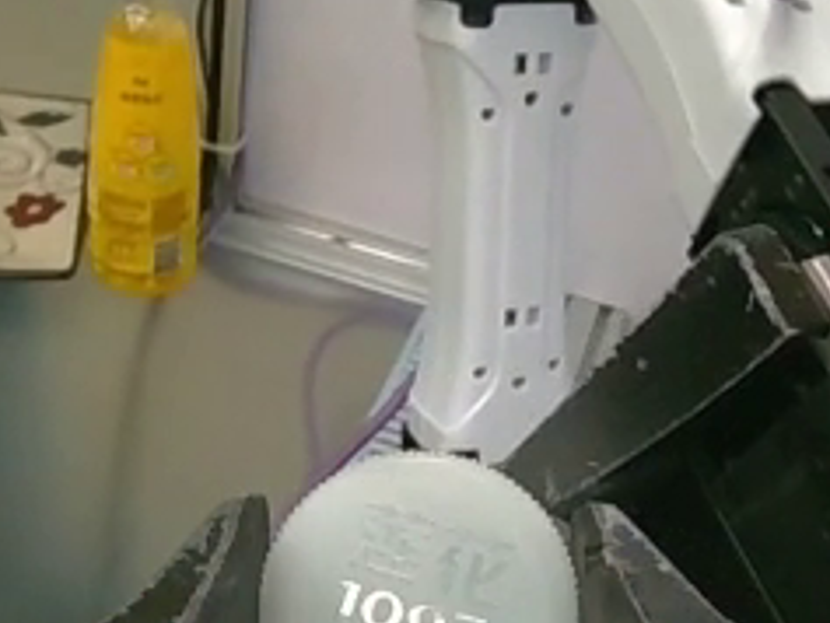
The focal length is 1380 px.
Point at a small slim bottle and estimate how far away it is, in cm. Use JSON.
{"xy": [145, 183], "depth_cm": 82.4}
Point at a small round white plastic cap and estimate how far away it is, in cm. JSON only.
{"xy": [415, 572], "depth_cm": 13.8}
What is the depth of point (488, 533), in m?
0.140
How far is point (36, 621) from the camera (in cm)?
68.4
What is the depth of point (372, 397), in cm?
84.8
